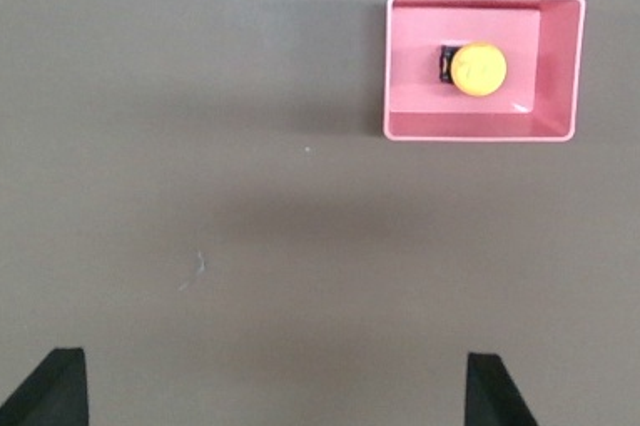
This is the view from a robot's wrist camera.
required vertical gripper shift to the pink box seen at [483, 129], wrist frame ... Up: 2.3 cm
the pink box seen at [483, 129] sideways correction ... Right: 13.9 cm
gripper advance to level with the pink box seen at [483, 129] ... 35.1 cm
